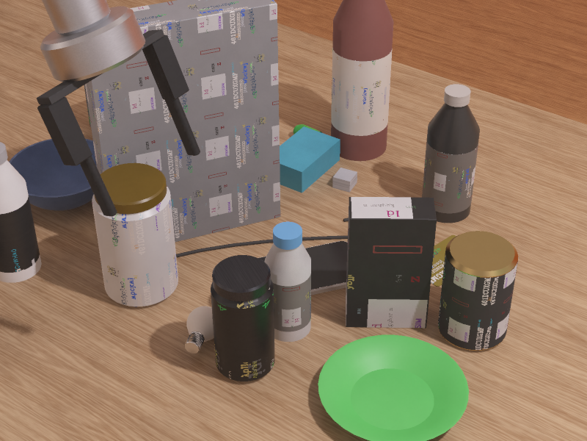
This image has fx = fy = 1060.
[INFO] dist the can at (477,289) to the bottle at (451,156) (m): 0.227
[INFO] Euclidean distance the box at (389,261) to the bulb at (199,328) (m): 0.212
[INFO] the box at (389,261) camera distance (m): 1.096
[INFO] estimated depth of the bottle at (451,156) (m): 1.243
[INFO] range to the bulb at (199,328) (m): 1.112
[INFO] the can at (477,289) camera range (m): 1.068
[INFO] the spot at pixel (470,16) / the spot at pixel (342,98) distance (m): 2.195
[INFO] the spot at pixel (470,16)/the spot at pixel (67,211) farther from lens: spot at pixel (470,16)
